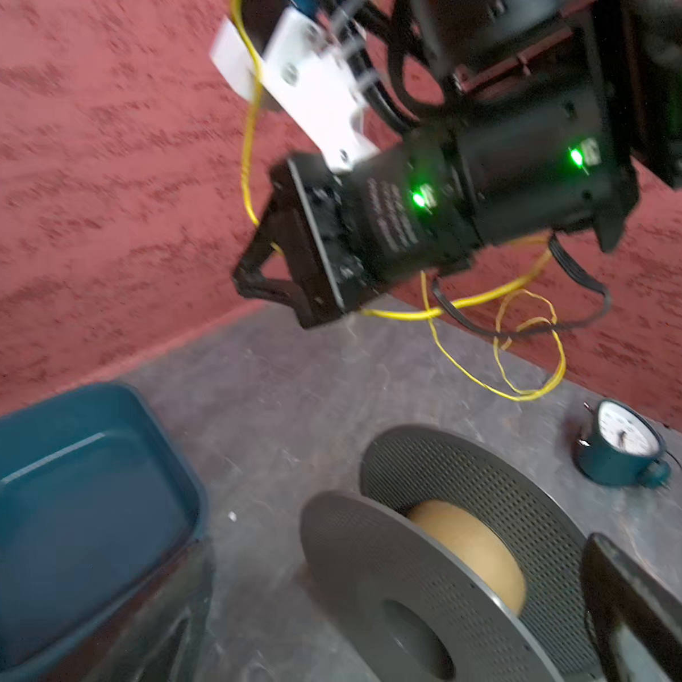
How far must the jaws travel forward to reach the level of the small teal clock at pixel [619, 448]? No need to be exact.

Around 26 centimetres forward.

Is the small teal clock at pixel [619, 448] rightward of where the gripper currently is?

yes

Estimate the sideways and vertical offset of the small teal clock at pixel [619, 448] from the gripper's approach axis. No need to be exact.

Move the gripper 25 centimetres right and 20 centimetres down.

